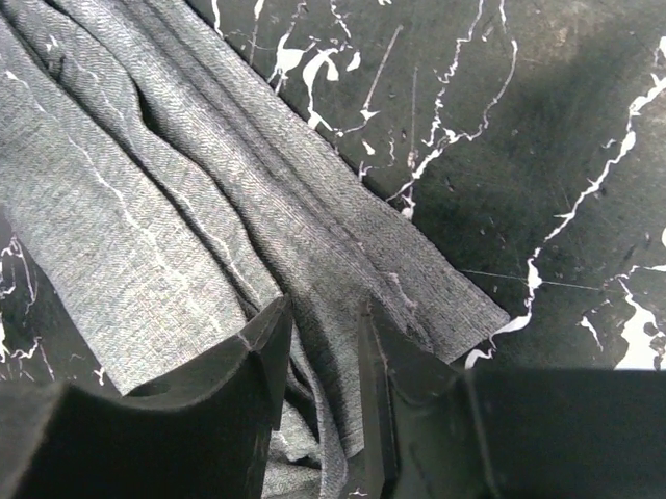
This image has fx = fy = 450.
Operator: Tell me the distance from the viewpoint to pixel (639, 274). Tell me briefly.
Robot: Depth: 4.8 inches.
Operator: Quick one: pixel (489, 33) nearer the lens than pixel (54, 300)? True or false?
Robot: true
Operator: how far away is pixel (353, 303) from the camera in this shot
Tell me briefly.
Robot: Approximately 6.2 inches.
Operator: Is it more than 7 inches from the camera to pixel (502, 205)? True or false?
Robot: false
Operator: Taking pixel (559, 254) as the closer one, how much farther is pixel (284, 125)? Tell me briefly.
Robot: 1.1 inches more distance.
